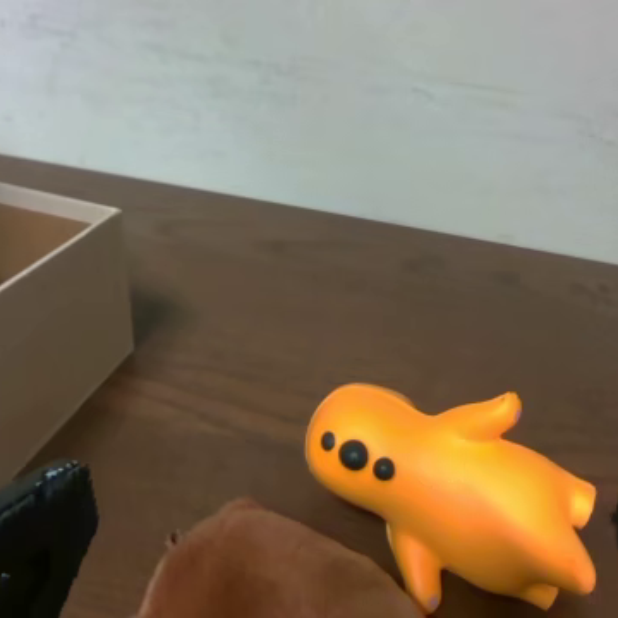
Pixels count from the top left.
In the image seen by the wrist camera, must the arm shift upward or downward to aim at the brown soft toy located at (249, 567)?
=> Down.
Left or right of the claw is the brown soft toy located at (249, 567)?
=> Left.
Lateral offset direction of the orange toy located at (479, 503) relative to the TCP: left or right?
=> Right.
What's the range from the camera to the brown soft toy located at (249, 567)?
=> Approximately 19.3 cm.
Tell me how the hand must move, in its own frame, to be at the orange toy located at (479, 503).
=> Right 5.4 cm, down 10.3 cm and forward 10.8 cm.
